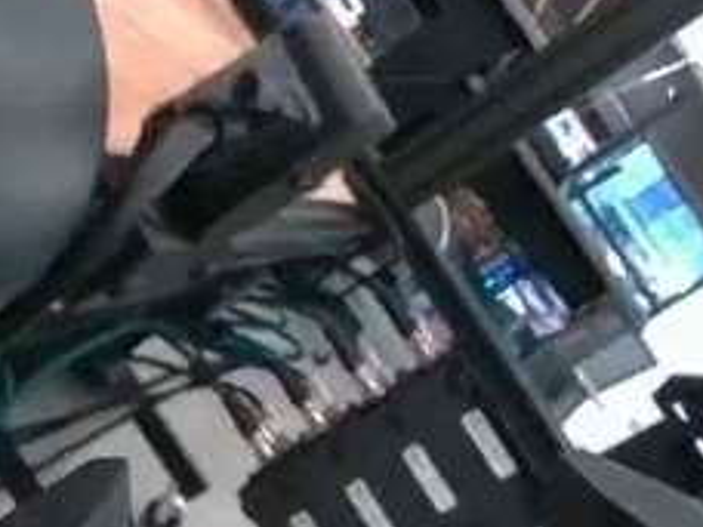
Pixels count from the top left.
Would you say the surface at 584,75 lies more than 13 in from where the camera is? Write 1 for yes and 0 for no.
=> 1
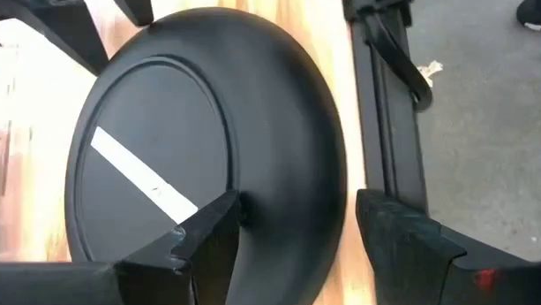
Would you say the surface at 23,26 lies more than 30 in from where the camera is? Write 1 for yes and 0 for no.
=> 0
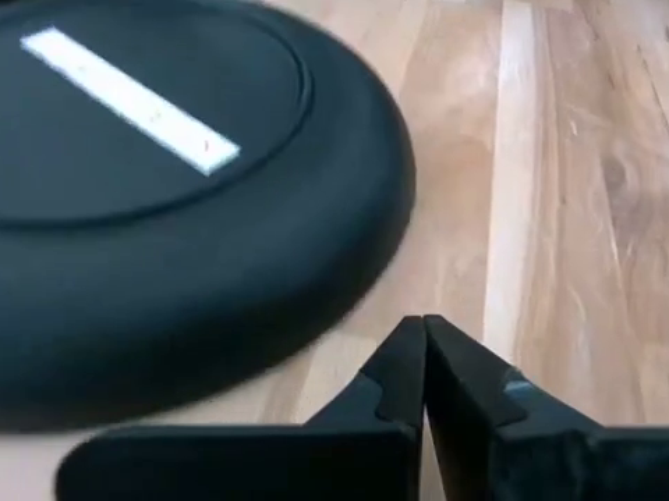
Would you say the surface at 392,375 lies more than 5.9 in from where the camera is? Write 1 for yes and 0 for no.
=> 0
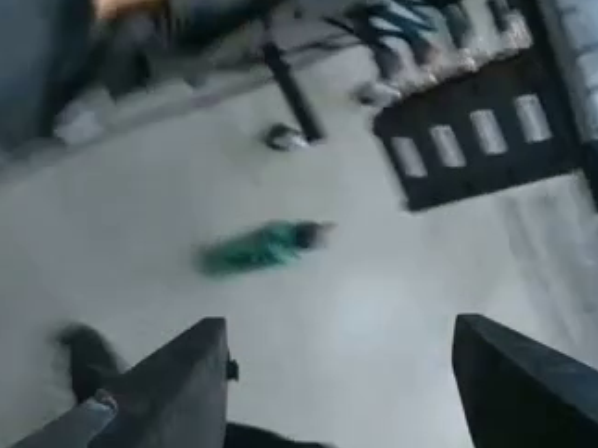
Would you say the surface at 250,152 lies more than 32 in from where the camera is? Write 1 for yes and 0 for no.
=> 1
